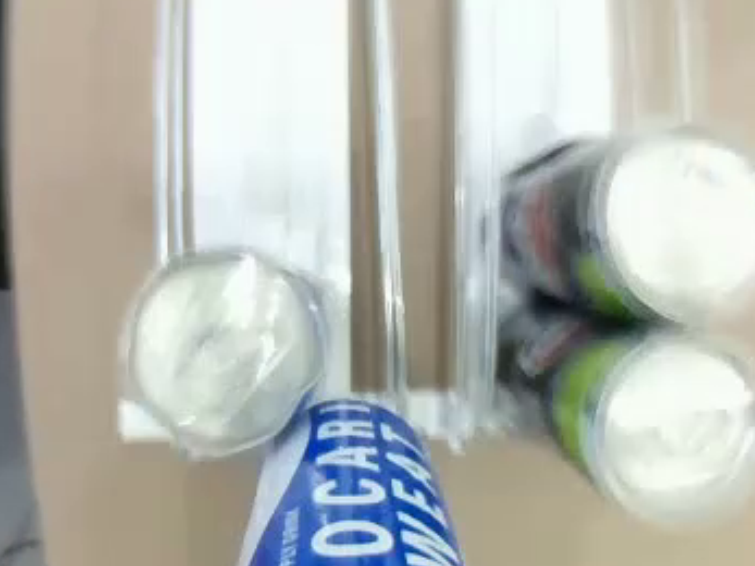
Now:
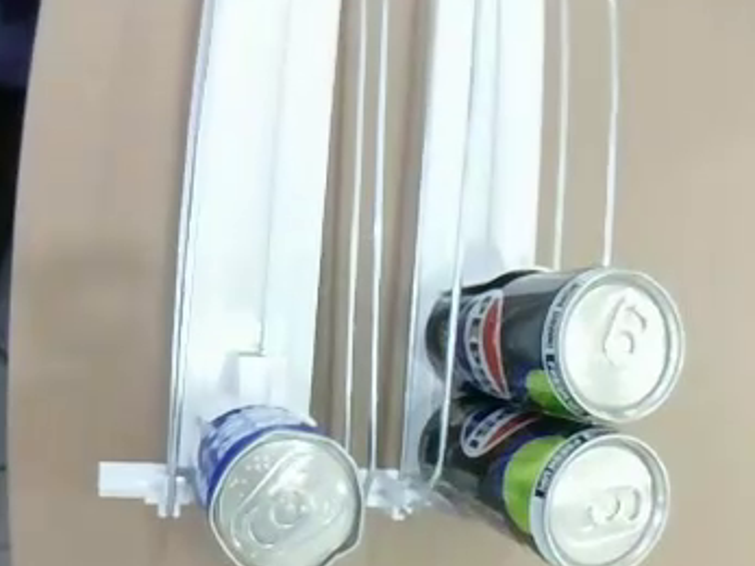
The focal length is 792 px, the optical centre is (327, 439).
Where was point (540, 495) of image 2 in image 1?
[591, 413]
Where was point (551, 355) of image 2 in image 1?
[597, 234]
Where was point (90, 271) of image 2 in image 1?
[91, 195]
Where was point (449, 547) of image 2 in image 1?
[532, 480]
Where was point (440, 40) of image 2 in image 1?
out of view
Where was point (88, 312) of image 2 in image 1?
[93, 240]
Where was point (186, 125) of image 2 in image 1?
[181, 22]
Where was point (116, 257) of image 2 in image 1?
[118, 177]
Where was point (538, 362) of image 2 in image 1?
[582, 243]
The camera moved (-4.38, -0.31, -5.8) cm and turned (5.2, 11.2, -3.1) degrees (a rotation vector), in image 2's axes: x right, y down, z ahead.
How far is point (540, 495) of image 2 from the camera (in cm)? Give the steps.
In image 1: (591, 413)
Lens distortion: too large to triangulate
Depth by eye: about 27.1 cm
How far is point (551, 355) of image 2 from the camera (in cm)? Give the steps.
In image 1: (597, 234)
Lens distortion: too large to triangulate
Depth by eye: about 26.4 cm
